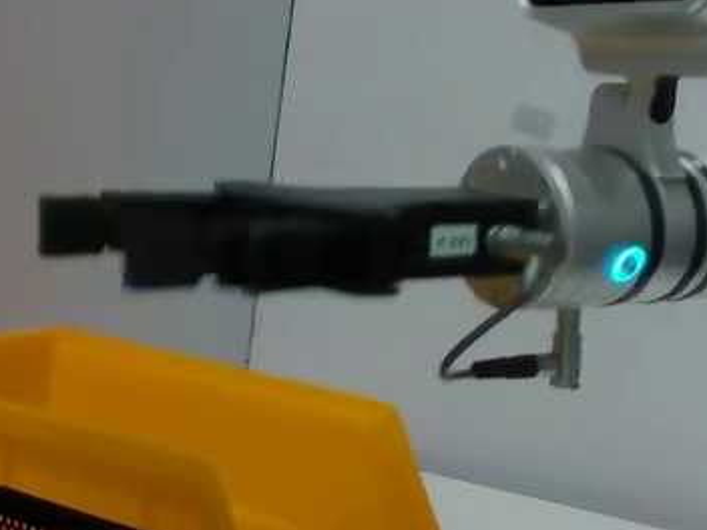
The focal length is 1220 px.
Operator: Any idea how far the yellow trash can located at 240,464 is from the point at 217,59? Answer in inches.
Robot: 15.4 inches or so.
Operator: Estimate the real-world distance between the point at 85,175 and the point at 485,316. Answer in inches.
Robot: roughly 12.8 inches
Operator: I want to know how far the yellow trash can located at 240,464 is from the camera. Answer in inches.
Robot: Its depth is about 21.5 inches.
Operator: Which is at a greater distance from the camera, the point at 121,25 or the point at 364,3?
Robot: That would be the point at 364,3.
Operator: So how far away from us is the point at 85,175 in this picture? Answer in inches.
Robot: Approximately 28.9 inches.
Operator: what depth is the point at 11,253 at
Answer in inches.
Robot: Maybe 26.8 inches.
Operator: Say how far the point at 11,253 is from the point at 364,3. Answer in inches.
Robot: The distance is about 14.6 inches.
